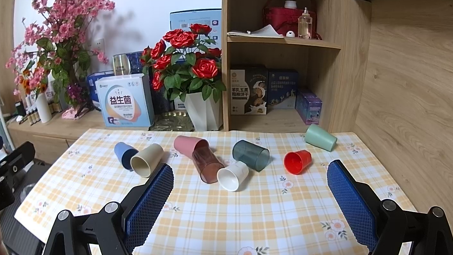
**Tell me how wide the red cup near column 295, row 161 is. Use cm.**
About 8.5 centimetres.

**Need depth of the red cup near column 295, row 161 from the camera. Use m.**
About 0.580 metres.

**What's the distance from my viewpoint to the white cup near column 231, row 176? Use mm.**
About 500 millimetres.

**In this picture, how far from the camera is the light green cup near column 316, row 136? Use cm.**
About 66.7 centimetres.

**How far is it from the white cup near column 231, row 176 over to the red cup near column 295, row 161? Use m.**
About 0.205 metres.

